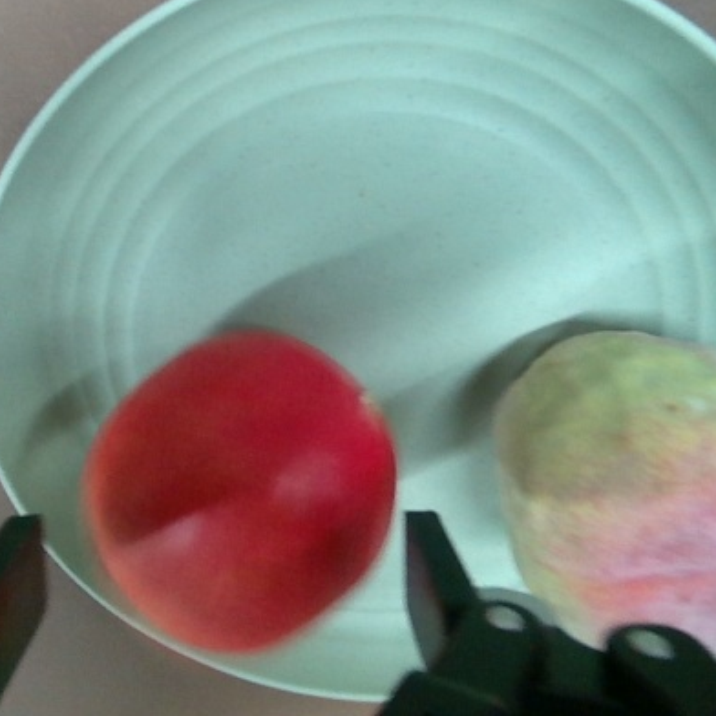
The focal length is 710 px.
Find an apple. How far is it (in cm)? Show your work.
Position in the image: (240, 486)
Endpoints: (120, 587), (364, 395)
Span in the image = √((364 - 120)² + (587 - 395)²) = 310 px
Actual span ≈ 7.6 cm
Distance = focal length × actual span / span in the image = 710 × 7.6 / 310 = 17.4 cm
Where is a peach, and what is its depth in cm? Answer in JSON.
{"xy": [651, 486], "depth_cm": 15.1}
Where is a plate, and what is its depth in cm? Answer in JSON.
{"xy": [413, 150], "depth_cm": 18.7}
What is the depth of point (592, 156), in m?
0.182
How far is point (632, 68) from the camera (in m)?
0.167
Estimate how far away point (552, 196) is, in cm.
18.8
